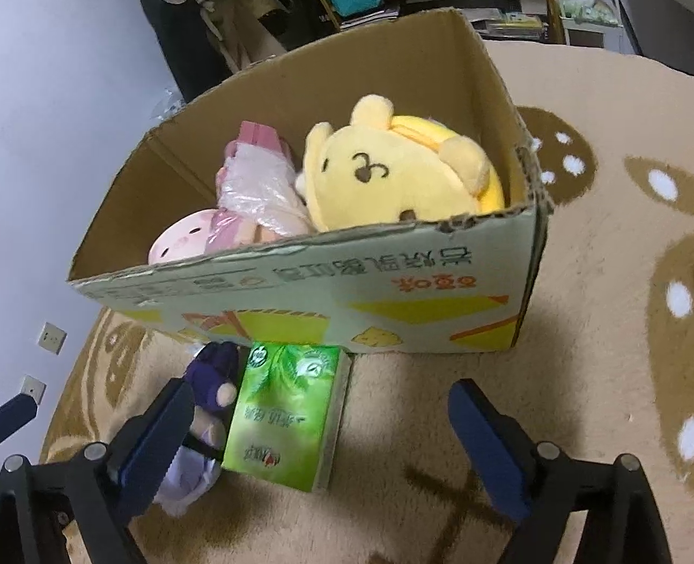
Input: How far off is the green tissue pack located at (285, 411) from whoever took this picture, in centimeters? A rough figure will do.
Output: 15 centimeters
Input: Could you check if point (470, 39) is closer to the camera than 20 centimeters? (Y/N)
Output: Y
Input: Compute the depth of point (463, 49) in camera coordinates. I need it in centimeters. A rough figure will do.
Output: 14 centimeters
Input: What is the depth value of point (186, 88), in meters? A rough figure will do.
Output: 0.84 meters
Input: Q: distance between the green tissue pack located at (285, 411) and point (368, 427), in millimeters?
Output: 43 millimeters
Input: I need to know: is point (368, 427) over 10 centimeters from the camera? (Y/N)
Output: Y
